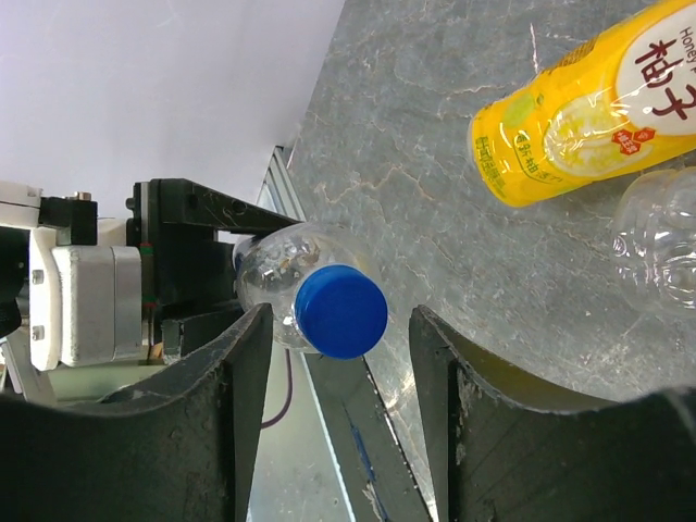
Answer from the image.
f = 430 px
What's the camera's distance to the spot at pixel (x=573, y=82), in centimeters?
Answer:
~20.4 cm
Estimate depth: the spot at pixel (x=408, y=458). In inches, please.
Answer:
~15.1 in
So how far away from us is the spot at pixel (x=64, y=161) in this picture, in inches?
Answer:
~26.7 in
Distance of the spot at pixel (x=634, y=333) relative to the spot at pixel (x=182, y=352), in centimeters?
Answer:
~23.4 cm
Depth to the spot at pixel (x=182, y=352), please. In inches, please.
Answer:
~7.8 in
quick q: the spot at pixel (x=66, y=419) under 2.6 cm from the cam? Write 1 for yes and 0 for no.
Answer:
0
